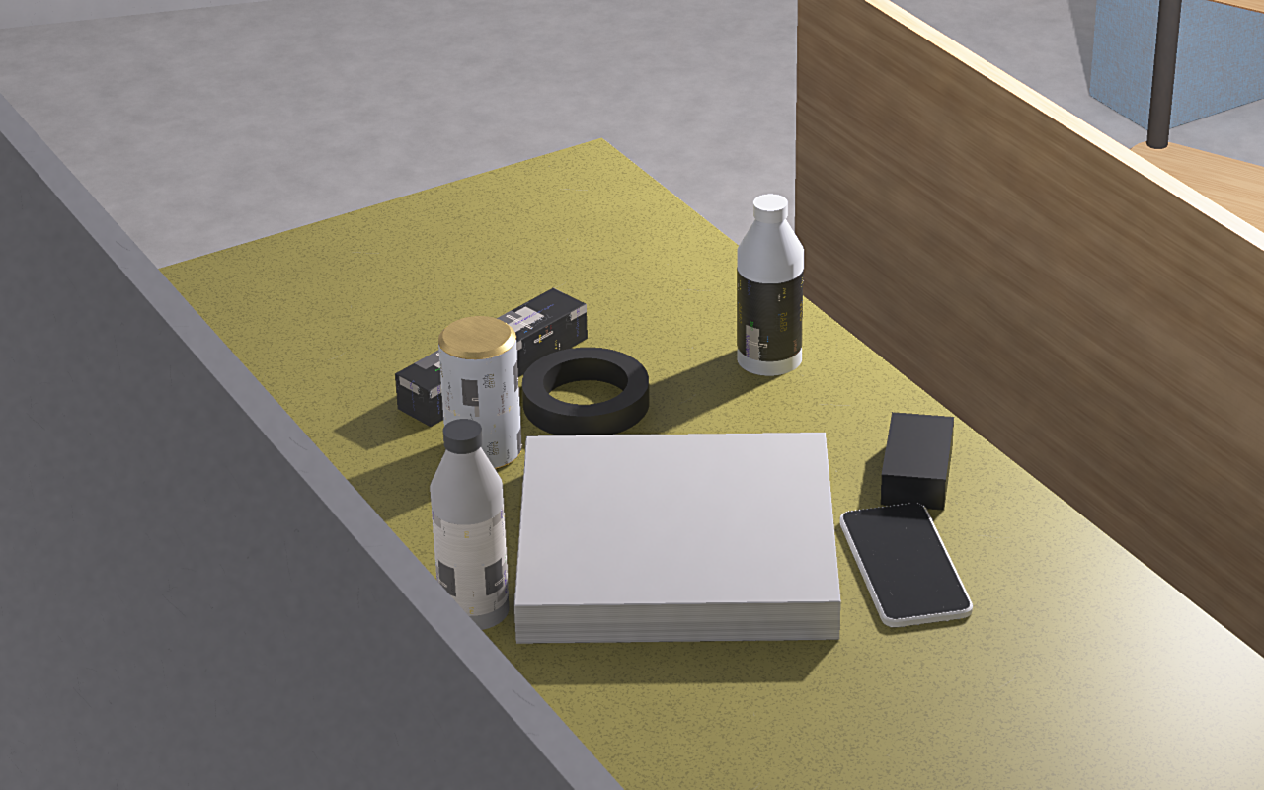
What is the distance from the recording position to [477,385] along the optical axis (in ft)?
7.62

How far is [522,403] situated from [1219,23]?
8.022 ft

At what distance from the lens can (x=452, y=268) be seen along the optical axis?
2.67m

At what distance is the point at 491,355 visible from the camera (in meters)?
2.31

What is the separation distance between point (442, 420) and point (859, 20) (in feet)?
2.33

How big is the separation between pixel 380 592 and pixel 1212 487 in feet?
4.20

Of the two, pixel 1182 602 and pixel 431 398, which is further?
pixel 431 398

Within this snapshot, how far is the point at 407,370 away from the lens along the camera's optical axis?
96.13 inches

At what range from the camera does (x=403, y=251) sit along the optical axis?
2.70 m

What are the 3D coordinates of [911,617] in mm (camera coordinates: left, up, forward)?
(-222, -177, 2180)

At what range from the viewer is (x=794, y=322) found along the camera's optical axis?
97.40 inches

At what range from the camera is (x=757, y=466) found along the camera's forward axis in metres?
2.31

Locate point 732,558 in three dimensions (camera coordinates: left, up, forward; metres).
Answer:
(-0.080, -0.131, 2.200)

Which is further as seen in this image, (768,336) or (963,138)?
(963,138)

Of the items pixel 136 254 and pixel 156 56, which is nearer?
pixel 136 254

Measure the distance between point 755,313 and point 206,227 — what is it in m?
2.13

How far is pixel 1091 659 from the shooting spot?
2.14 m

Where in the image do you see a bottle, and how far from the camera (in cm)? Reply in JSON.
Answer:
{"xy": [769, 291], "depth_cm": 244.6}
